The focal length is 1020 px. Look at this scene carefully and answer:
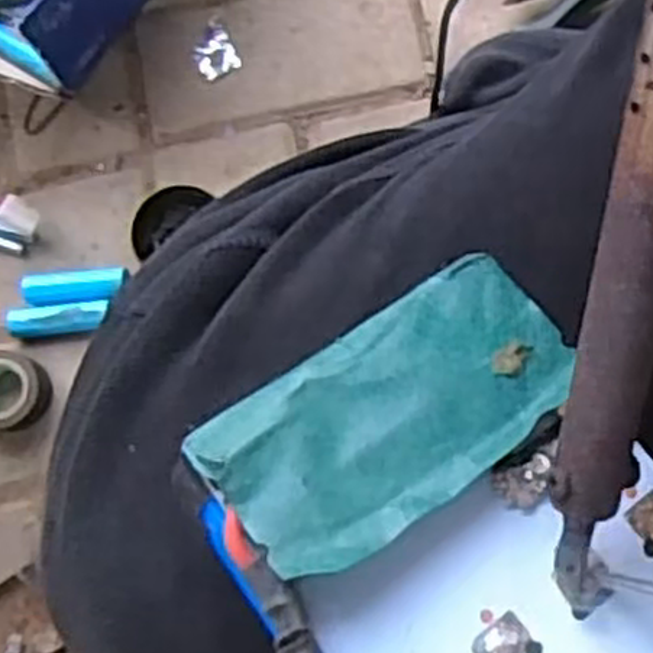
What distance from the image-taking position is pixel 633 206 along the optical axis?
14.6 cm

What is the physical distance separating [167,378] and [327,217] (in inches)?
2.59

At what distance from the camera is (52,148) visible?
27.74 inches

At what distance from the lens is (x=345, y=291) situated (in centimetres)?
25.2

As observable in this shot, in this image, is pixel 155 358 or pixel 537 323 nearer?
pixel 537 323

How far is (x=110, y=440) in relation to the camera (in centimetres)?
25.1

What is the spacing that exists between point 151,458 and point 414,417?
0.079 meters

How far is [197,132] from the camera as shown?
0.694 metres

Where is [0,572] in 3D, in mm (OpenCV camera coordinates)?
(-199, 150, 660)

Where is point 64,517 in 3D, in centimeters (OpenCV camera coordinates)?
(-6.2, 4.5, 25.5)

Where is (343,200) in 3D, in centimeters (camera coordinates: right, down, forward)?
(0.5, -3.7, 29.4)

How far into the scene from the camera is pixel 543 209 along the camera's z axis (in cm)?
24.9

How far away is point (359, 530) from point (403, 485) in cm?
1.1

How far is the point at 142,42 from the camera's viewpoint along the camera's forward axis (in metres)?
0.712

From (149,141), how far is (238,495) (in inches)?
21.68

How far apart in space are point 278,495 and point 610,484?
2.22 inches

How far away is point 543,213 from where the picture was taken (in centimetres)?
24.8

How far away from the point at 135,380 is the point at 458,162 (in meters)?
0.102

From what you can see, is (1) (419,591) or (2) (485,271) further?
(2) (485,271)

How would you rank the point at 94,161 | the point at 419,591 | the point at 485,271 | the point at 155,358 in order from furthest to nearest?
1. the point at 94,161
2. the point at 155,358
3. the point at 485,271
4. the point at 419,591

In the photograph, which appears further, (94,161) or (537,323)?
(94,161)

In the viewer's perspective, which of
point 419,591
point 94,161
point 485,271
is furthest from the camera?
point 94,161

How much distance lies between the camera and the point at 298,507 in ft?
0.589
